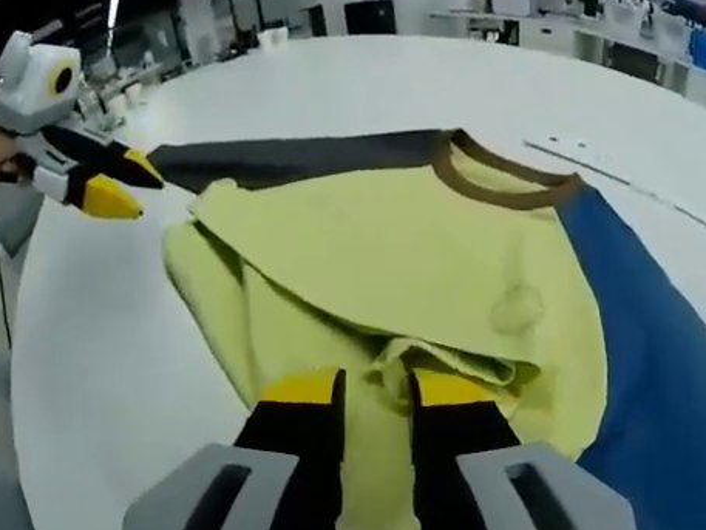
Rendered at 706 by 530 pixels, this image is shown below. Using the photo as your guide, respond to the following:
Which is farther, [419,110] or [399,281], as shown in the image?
[419,110]

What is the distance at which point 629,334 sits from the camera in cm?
13.1

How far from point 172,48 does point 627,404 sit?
6473 millimetres

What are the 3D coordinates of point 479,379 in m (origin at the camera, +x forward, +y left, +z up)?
(0.134, -0.056, -0.053)

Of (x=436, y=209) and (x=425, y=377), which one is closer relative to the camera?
(x=425, y=377)

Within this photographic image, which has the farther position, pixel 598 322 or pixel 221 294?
pixel 221 294

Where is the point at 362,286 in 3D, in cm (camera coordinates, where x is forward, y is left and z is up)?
(19.0, -0.5, -1.3)

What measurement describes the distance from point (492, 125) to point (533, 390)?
0.306 metres

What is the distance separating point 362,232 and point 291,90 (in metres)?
0.453

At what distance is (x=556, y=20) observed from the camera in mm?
1382

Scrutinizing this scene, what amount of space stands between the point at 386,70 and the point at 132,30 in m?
6.115

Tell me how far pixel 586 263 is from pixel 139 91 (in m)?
1.387

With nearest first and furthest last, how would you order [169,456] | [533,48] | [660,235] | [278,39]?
[169,456] < [660,235] < [278,39] < [533,48]

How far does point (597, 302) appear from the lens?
0.490 ft

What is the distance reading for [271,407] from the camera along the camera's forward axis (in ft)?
0.289

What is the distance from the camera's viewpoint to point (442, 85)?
1.462ft

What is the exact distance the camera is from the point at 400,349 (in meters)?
0.149

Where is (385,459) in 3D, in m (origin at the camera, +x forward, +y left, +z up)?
(0.122, -0.012, -0.084)

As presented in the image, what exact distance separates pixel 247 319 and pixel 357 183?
5.88 inches

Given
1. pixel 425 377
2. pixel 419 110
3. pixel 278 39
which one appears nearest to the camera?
pixel 425 377

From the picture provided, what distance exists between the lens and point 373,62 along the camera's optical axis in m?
0.622

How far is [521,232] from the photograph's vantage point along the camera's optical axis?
0.201m

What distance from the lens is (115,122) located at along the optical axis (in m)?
0.737
